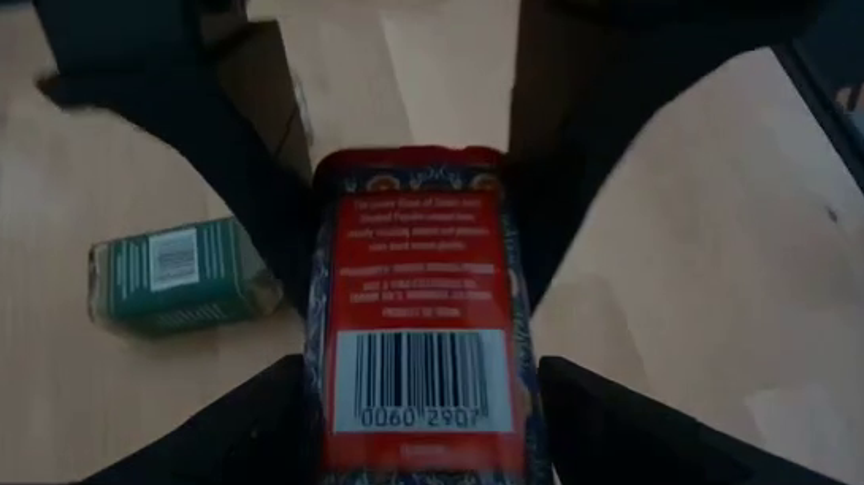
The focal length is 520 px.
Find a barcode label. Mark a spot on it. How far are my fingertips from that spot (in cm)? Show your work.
Where the fingertips would meet: at (425, 380), depth ≈ 11.0 cm
Barcode label: at (422, 379), depth ≈ 8.7 cm
Forward = object depth − fingertip depth = 8.7 − 11.0 = -2.3 cm
Right of the fingertips ≈ -0.3 cm
Down from the fingertips ≈ -0.4 cm
Straight-line distance = √(forward² + right² + down²) = √((-2.3)² + (-0.3)² + (-0.4)²) = 2.4 cm
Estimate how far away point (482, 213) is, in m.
0.103
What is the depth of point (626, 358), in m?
0.263
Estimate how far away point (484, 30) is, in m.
0.350
